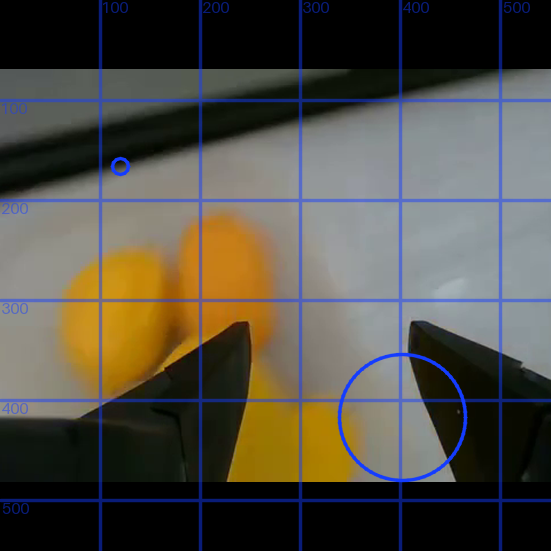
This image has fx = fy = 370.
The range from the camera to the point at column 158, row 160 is 234 millimetres.
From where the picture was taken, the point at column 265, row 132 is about 248 millimetres away.
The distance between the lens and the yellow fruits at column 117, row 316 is 159 millimetres.
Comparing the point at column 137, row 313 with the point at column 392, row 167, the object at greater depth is the point at column 392, row 167.
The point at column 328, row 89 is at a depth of 247 millimetres.
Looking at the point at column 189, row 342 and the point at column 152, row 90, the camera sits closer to the point at column 189, row 342.
